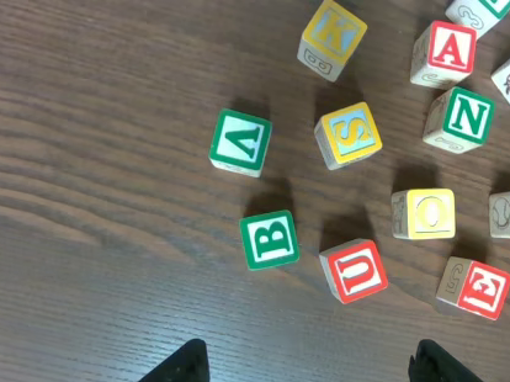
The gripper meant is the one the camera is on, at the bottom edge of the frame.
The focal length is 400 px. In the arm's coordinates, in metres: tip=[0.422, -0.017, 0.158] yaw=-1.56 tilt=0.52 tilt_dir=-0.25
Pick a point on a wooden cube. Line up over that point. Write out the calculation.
Wooden cube: at (335, 30)
Going straight down, the gripper lands at: (268, 285)
Offset right in the image ≈ 0.036 m
Offset up in the image ≈ 0.153 m
Image right, in the arm's axes = (cos(yaw), sin(yaw)) = (cos(-1.56), sin(-1.56)) = (0.011, -1.000)
Image up, in the arm's axes = (-sin(yaw), cos(yaw)) = (1.000, 0.011)
Move = offset right · image right + offset up · image up = 0.036 · (0.011, -1.000) + 0.153 · (1.000, 0.011) = (0.153, -0.034) m
Target = tip + move = (0.422, -0.017) + (0.153, -0.034) = (0.575, -0.051) m
Length of the move = √(0.153² + (-0.034)²) = 0.157 m
Lined up to begin with (within 0.02 m)? 0.157 ≥ 0.02, so no
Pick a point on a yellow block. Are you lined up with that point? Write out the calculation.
Yellow block: at (349, 123)
Going straight down, the gripper lands at: (268, 285)
Offset right in the image ≈ 0.044 m
Offset up in the image ≈ 0.098 m
Image right, in the arm's axes = (cos(yaw), sin(yaw)) = (cos(-1.56), sin(-1.56)) = (0.011, -1.000)
Image up, in the arm's axes = (-sin(yaw), cos(yaw)) = (1.000, 0.011)
Move = offset right · image right + offset up · image up = 0.044 · (0.011, -1.000) + 0.098 · (1.000, 0.011) = (0.098, -0.043) m
Target = tip + move = (0.422, -0.017) + (0.098, -0.043) = (0.520, -0.060) m
Length of the move = √(0.098² + (-0.043)²) = 0.107 m
Lined up (within 0.02 m)? 0.107 ≥ 0.02, so no
